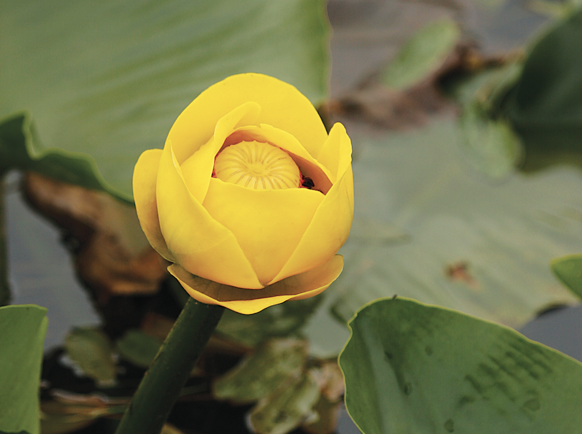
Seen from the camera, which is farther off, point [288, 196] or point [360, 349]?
point [360, 349]
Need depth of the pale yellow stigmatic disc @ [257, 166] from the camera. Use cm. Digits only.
12.1
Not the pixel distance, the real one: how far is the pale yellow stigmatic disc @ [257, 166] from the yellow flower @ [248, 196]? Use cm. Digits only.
0.9
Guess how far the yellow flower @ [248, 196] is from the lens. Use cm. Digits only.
11.4
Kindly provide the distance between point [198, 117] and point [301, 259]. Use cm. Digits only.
3.4
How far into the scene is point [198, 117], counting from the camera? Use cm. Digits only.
12.4
